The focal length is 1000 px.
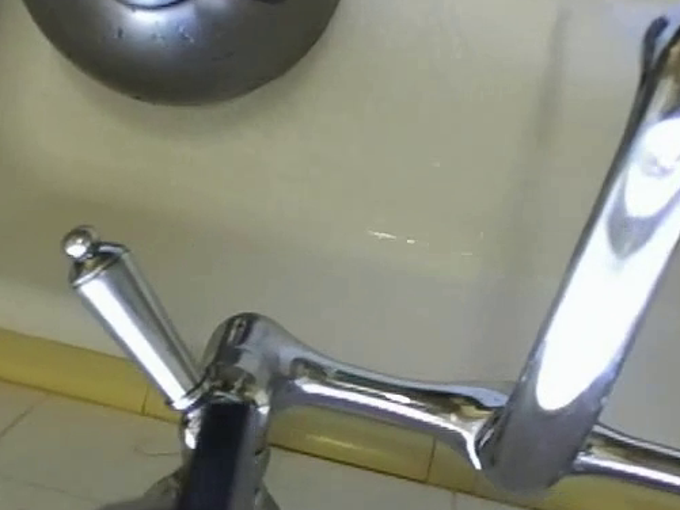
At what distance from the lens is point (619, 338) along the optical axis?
29.3 cm

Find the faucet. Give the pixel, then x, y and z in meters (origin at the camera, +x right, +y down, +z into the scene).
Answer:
[543, 432], at (0.065, 0.056, 0.314)

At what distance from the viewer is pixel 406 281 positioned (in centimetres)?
65.5

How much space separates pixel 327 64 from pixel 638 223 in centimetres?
38.9

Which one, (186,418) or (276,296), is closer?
(186,418)

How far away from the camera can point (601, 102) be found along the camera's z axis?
24.58 inches

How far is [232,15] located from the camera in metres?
0.522

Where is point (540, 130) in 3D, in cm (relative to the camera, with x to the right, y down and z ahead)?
(12.5, -7.7, 63.1)

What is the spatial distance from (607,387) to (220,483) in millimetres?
204

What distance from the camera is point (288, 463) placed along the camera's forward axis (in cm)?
49.6

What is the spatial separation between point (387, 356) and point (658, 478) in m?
0.301

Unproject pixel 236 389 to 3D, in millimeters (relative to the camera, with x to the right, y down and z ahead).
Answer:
(-33, 43, 316)

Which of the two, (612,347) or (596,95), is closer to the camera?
(612,347)

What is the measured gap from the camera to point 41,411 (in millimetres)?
490

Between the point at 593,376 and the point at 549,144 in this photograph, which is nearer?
the point at 593,376

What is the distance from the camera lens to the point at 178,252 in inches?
25.12

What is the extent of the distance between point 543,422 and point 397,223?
34.7 centimetres

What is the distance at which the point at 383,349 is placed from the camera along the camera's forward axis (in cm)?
64.0
